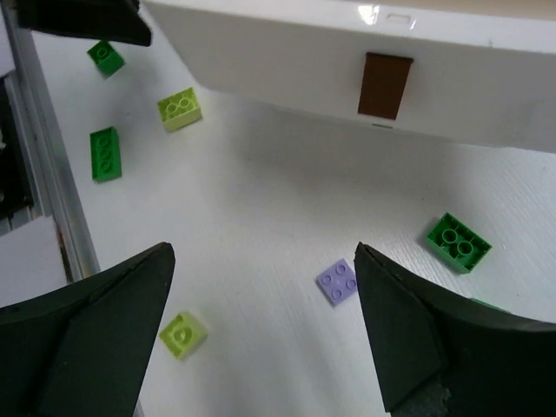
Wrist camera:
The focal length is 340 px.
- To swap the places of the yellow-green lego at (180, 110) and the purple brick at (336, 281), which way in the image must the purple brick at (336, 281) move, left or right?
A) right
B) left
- B) left
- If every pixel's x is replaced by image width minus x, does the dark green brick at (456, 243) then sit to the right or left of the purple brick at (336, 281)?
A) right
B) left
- B) left
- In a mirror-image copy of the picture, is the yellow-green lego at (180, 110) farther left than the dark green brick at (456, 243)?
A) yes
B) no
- B) no
